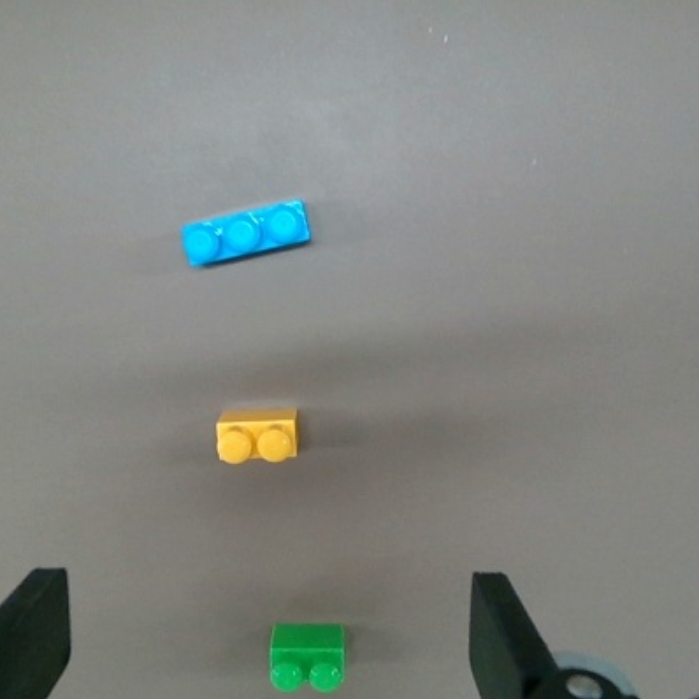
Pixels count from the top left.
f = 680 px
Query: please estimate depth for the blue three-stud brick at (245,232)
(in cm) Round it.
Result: It's 51 centimetres away.
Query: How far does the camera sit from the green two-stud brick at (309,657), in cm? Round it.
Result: Approximately 57 centimetres.
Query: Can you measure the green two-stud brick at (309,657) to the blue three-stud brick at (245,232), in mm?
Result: roughly 358 millimetres
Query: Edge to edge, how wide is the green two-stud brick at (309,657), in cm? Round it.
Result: Roughly 6 centimetres.
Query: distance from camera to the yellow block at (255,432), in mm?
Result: About 542 millimetres.
